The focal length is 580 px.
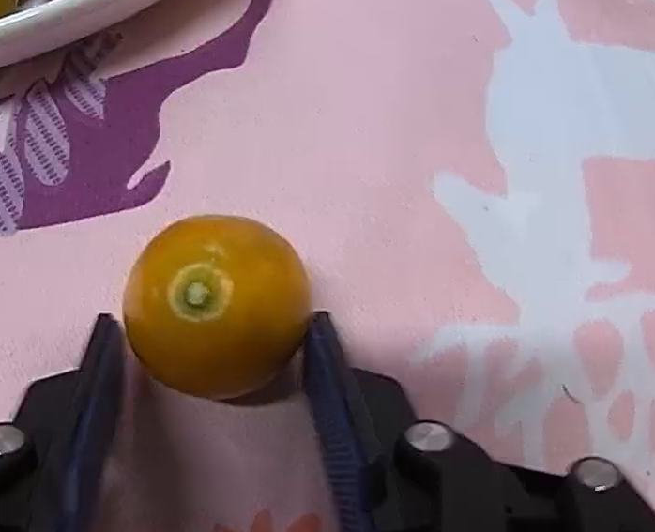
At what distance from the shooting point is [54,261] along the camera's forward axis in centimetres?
13.2

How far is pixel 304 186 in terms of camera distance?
15.1cm

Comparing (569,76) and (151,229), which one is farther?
(569,76)

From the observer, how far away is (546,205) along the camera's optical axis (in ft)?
0.51

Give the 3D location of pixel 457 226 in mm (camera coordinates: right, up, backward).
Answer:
(34, 10, -149)

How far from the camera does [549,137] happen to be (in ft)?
0.55

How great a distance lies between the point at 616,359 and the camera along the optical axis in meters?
0.13

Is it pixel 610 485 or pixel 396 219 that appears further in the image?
pixel 396 219

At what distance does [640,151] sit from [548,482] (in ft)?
0.41

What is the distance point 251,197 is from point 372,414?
7.3 centimetres

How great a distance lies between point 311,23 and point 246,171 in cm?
6.6

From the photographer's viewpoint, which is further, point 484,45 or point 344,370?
point 484,45

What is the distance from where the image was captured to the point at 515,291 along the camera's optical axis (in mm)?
141

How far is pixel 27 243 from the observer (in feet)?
0.44

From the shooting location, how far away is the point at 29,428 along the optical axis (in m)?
0.08

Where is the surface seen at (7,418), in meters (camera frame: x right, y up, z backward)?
(-0.070, -0.037, -0.113)

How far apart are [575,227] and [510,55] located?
0.224 feet

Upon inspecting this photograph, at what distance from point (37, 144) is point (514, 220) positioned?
136mm

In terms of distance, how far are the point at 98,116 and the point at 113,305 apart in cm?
6.1

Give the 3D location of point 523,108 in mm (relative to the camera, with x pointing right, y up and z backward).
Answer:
(63, 47, -171)

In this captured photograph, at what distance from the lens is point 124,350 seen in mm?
120

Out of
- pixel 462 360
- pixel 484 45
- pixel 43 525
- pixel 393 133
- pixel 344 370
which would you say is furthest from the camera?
pixel 484 45

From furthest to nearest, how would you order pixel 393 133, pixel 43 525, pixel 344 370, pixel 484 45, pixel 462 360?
pixel 484 45, pixel 393 133, pixel 462 360, pixel 344 370, pixel 43 525
